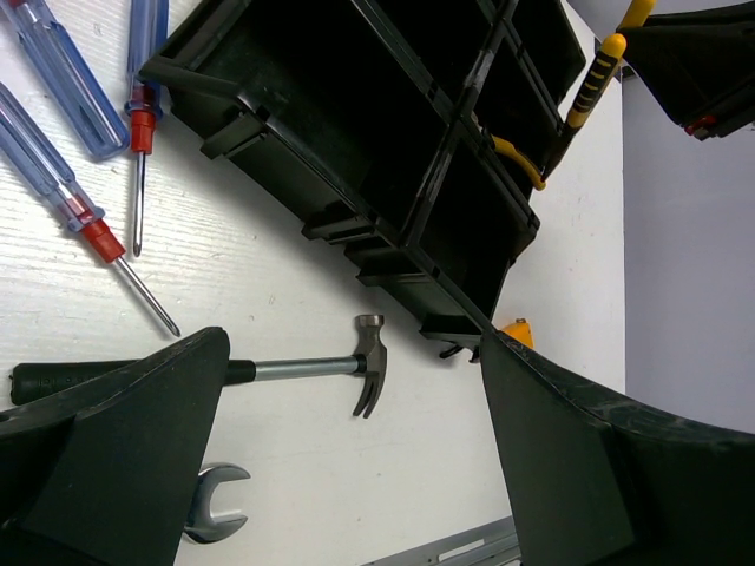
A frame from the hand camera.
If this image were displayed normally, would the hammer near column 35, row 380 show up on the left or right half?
left
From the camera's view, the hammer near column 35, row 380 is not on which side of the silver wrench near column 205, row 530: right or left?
right
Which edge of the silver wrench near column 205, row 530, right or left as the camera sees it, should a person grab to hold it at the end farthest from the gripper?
left
